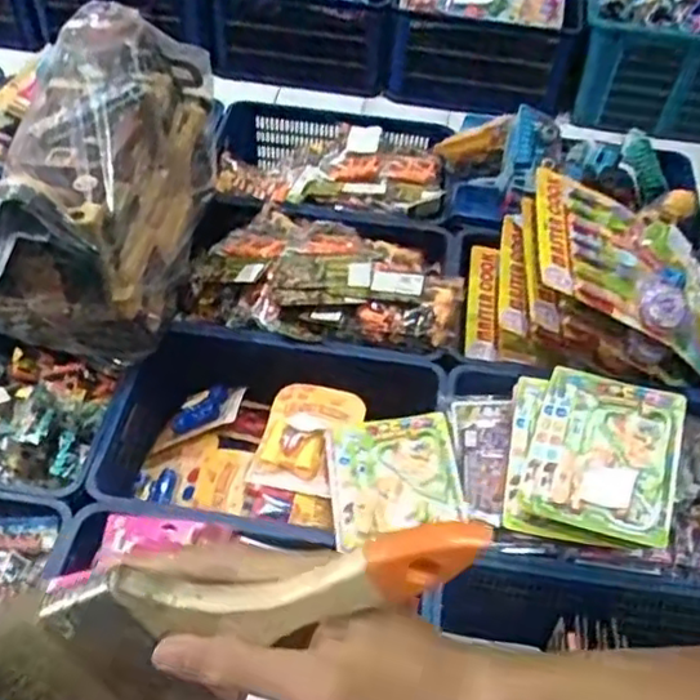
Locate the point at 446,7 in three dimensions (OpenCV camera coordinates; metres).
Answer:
(0.320, -1.132, 2.694)

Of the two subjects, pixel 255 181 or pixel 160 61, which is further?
pixel 255 181

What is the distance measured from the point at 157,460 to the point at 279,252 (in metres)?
0.533

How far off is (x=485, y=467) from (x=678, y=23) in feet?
5.974

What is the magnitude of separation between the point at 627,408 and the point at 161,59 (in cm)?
121.6

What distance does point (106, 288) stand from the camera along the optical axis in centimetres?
135.6

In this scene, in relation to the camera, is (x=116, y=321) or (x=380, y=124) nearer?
(x=116, y=321)

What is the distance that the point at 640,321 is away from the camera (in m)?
1.538

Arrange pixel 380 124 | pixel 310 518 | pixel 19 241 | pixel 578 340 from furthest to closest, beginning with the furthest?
pixel 380 124 → pixel 578 340 → pixel 310 518 → pixel 19 241

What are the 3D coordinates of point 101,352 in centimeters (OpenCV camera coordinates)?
(-49.7, 0.7, 155.5)

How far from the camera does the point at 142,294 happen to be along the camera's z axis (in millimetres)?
1423

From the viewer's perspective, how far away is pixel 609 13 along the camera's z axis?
2.596 metres

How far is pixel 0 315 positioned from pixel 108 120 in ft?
1.374

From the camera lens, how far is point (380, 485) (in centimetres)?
137.7

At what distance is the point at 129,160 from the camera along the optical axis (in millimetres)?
1535

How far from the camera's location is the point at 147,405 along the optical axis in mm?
1575

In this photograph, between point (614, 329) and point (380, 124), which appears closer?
point (614, 329)

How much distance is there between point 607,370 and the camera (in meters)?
1.603

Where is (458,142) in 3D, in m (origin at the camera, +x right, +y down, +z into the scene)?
(0.270, -0.515, 1.998)

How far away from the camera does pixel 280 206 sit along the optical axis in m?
1.901

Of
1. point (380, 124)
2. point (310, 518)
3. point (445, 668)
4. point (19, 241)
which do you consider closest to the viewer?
point (445, 668)

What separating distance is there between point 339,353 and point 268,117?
0.919m

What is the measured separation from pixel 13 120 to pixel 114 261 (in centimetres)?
82.4
